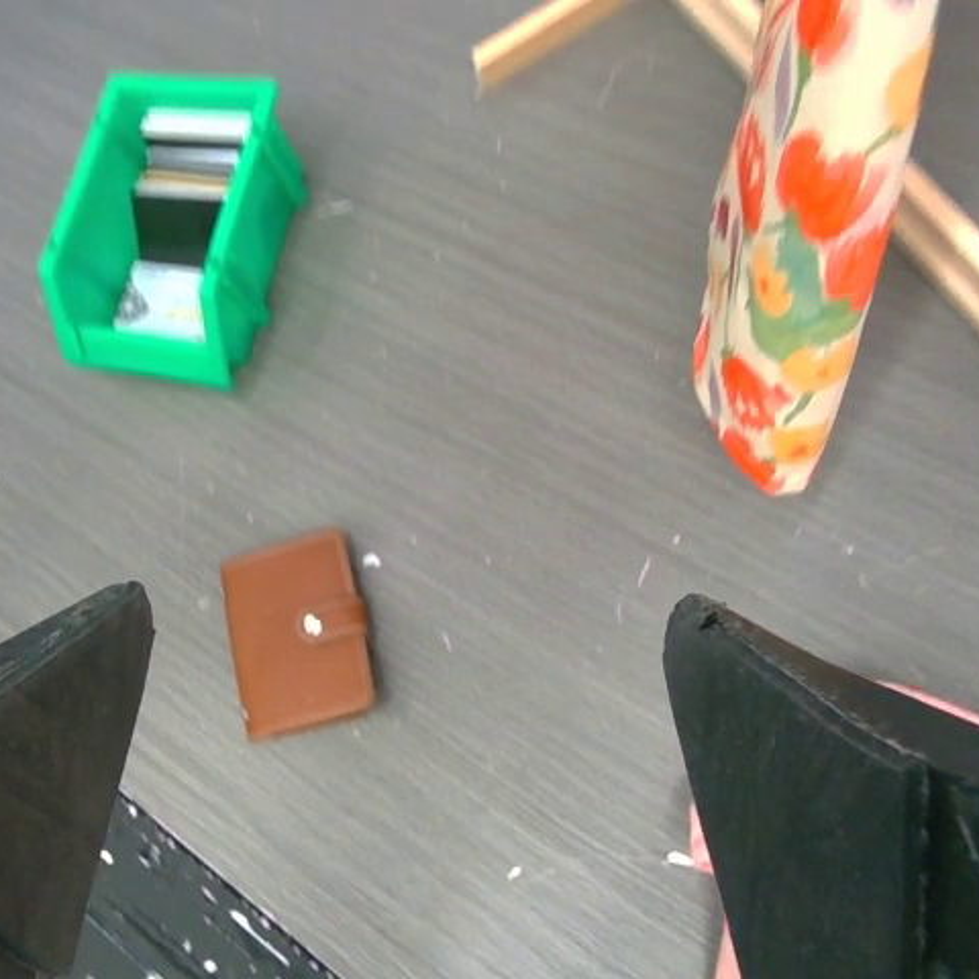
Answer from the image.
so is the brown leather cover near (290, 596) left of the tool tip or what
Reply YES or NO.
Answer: YES
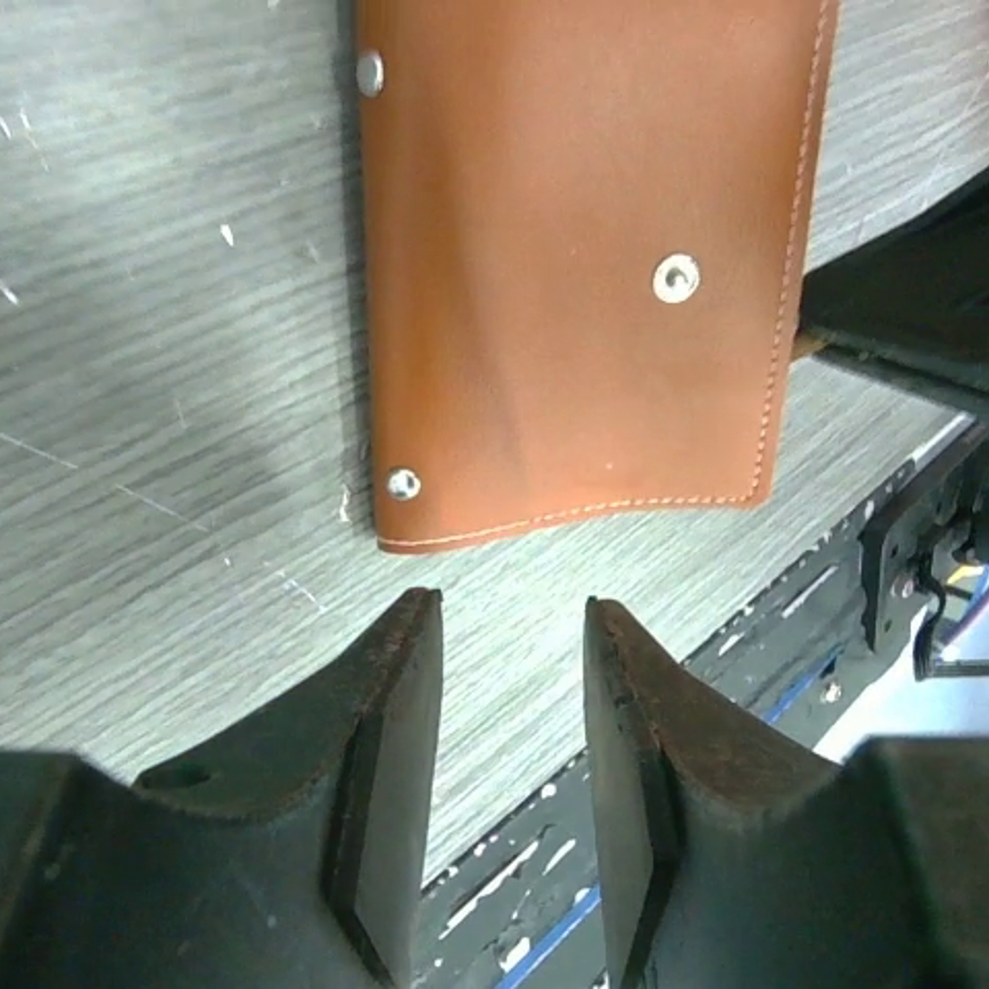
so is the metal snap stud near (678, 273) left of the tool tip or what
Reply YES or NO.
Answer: NO
